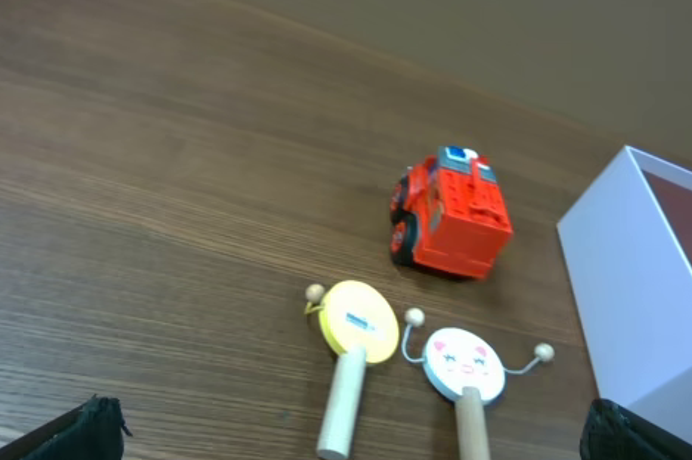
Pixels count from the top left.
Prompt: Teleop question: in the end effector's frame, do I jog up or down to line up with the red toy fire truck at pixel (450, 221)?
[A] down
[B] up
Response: [A] down

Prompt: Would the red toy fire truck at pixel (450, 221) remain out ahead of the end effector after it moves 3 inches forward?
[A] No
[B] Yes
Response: [B] Yes

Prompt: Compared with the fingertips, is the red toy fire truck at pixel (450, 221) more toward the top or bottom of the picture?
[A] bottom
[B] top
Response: [B] top

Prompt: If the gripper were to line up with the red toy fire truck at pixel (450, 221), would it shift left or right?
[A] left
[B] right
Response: [B] right

